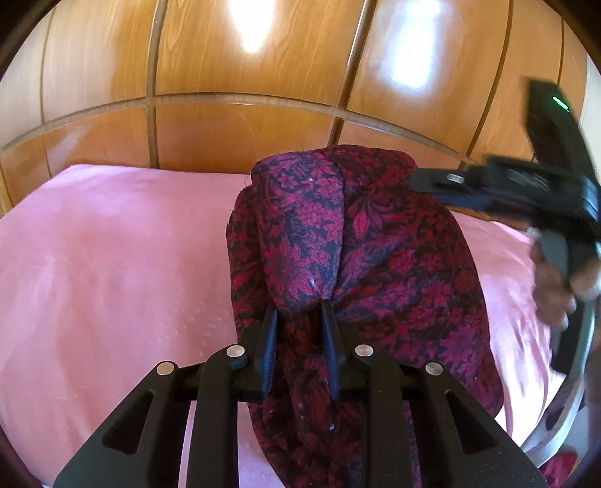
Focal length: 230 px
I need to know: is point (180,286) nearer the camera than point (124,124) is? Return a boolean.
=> True
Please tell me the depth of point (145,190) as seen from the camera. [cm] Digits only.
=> 32.7
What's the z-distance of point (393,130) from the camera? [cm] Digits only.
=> 45.0
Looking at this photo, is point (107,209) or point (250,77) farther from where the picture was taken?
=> point (250,77)
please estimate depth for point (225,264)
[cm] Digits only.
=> 25.2
